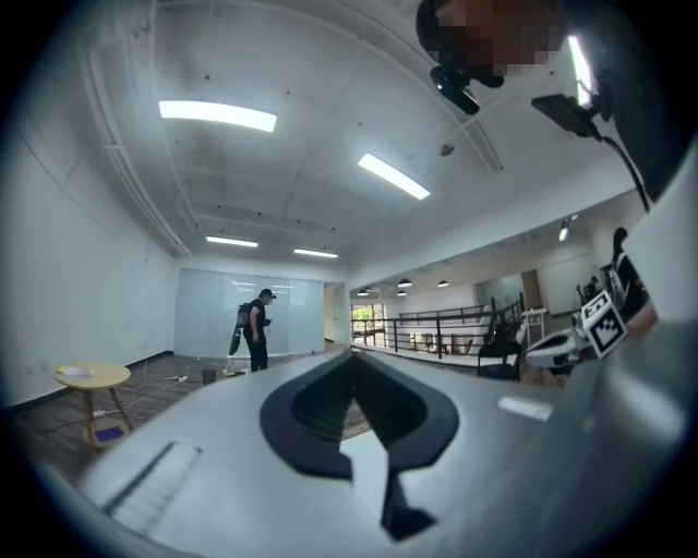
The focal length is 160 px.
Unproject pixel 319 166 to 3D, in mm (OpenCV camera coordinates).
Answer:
(-528, -1799, 2435)

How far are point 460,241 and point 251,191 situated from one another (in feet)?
13.262

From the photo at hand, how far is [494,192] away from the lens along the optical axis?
205.9 centimetres

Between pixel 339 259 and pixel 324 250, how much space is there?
652mm

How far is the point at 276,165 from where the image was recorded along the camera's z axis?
7.489 feet

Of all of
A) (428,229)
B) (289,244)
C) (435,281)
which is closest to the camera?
(428,229)

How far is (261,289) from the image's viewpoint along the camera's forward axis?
4.105 m

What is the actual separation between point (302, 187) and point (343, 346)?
474.1 centimetres

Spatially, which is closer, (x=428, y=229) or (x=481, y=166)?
(x=481, y=166)

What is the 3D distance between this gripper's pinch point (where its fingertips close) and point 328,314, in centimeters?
624.9

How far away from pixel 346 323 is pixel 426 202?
417.9 centimetres

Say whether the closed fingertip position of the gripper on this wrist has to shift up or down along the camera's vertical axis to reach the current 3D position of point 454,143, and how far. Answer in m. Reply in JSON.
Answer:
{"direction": "up", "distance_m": 2.041}

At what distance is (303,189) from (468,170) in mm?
3112

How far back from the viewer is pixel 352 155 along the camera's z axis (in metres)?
2.259

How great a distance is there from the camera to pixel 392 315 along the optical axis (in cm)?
609.5

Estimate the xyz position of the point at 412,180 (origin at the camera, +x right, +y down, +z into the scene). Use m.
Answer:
(0.755, -1.149, 1.791)

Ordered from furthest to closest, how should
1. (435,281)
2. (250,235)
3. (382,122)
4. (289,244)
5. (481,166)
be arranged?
(435,281)
(289,244)
(250,235)
(481,166)
(382,122)

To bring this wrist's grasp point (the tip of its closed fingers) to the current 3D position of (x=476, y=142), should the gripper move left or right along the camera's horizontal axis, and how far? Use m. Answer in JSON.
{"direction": "right", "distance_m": 1.815}

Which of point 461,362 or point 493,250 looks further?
point 493,250

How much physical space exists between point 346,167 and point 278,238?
2.897 meters

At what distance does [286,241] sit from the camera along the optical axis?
4.619m

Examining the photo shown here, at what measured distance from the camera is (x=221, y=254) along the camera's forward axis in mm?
3676

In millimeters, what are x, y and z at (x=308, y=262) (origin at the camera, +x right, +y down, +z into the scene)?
(-1312, -375, 4967)

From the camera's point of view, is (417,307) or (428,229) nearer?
(428,229)

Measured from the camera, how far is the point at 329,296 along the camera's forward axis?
242.58 inches

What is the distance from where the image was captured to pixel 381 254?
4455 mm

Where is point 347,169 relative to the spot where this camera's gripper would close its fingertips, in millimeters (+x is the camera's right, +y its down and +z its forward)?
(-67, -1847, 2435)
